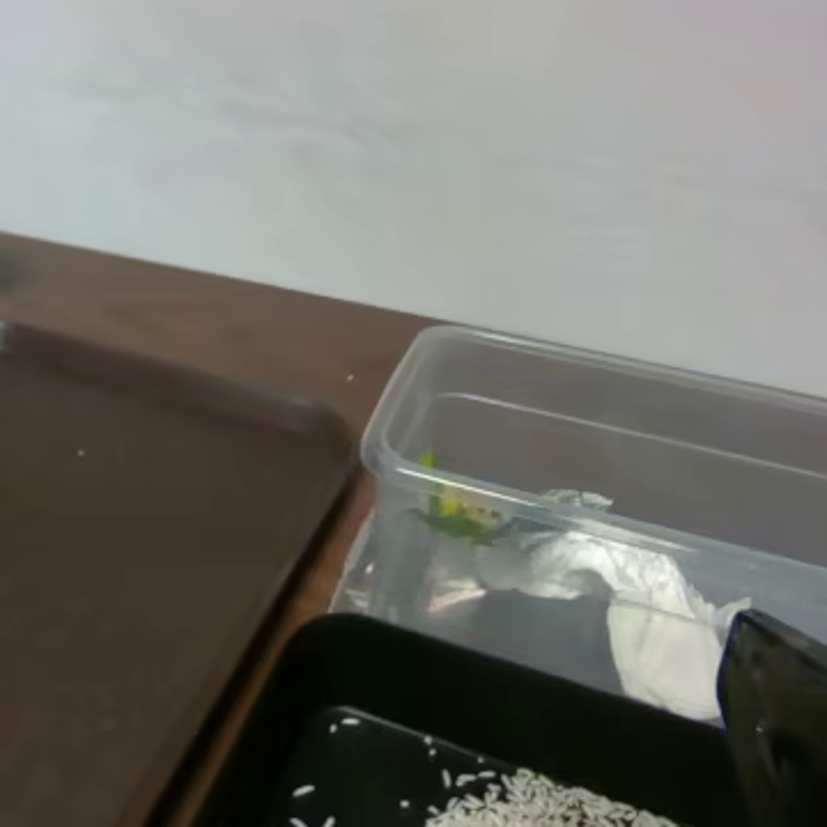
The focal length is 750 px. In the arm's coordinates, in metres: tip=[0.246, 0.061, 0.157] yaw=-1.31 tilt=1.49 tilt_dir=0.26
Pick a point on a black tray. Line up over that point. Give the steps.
Black tray: at (368, 674)
Where the gripper would land: below the image
Gap right in the image ~ 0.021 m
Gap up in the image ~ 0.129 m
Image right, in the arm's axes = (cos(yaw), sin(yaw)) = (cos(-1.31), sin(-1.31)) = (0.258, -0.966)
Image up, in the arm's axes = (-sin(yaw), cos(yaw)) = (0.966, 0.258)
Move = gap right * image right + gap up * image up = 0.021 * (0.258, -0.966) + 0.129 * (0.966, 0.258) = (0.130, 0.013) m
New position = tip + move = (0.246, 0.061) + (0.130, 0.013) = (0.376, 0.074) m
Distance to move = sqrt(0.130**2 + 0.013**2) = 0.131 m
Lined up before the move (within 0.02 m)? 0.131 >= 0.02, so no
